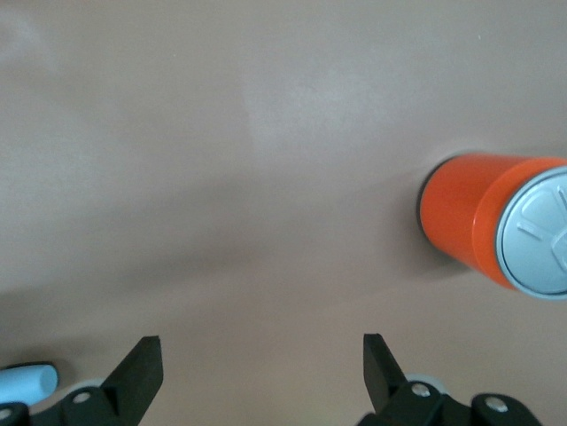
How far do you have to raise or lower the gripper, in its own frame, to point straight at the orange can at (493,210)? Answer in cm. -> 4 centimetres up
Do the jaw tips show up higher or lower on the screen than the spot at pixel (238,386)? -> Higher
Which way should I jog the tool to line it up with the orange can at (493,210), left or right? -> Right
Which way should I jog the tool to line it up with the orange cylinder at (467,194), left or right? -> Right
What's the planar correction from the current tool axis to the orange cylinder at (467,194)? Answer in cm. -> 26 centimetres right, 5 centimetres up
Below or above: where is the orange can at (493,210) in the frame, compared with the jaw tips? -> Above
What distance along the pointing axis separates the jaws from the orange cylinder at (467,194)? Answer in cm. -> About 30 centimetres
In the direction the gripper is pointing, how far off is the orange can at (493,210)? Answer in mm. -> About 248 millimetres
